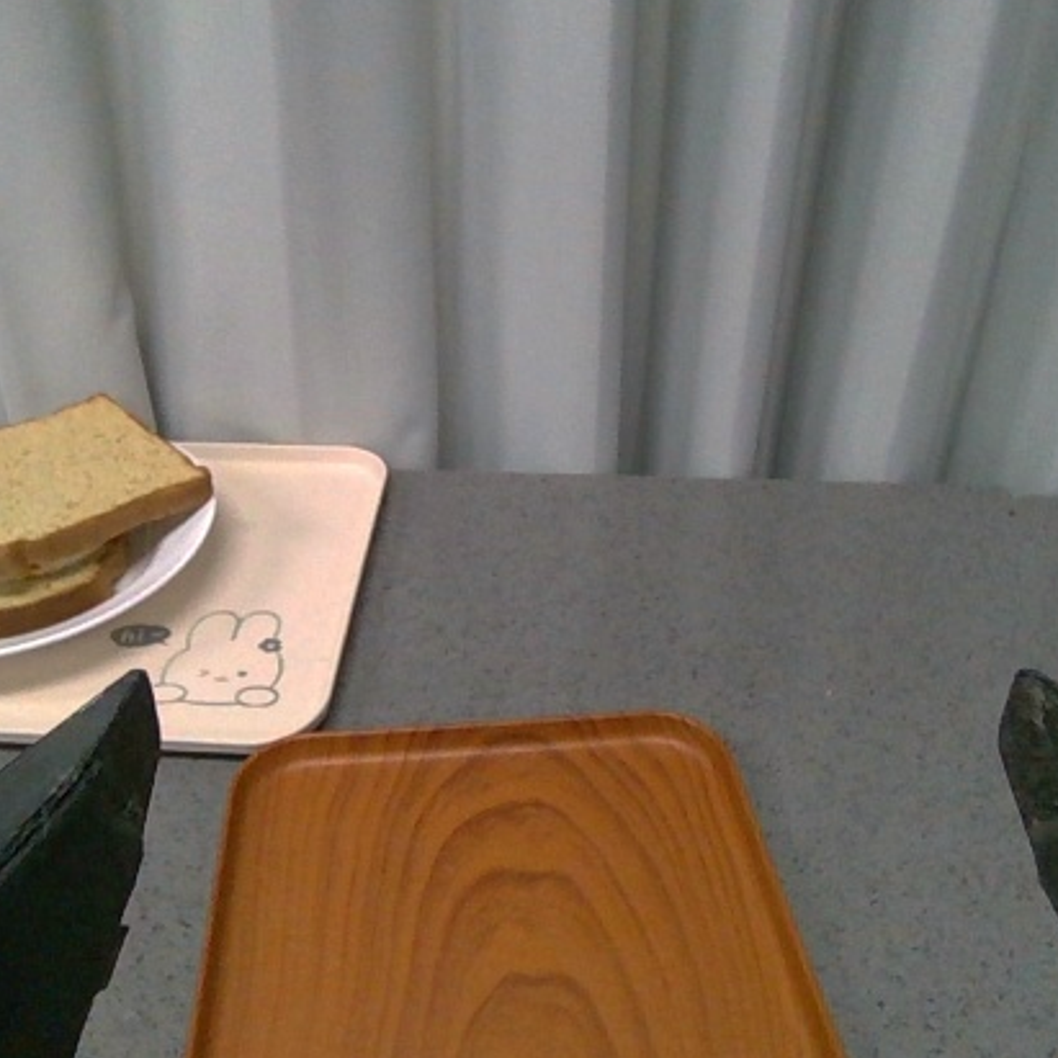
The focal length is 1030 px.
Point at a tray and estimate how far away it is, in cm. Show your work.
Pixel: (552, 891)
Opposite edges: (214, 893), (781, 893)
Size in pixels = 781 - 214 = 567 px
Actual size ≈ 22.1 cm
Depth = focal length × actual size / size in pixels = 1030 × 22.1 / 567 = 40.1 cm
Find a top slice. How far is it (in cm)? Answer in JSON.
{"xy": [24, 498], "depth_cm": 52.7}
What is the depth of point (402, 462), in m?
0.704
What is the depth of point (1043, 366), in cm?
65.5
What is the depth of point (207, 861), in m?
0.412
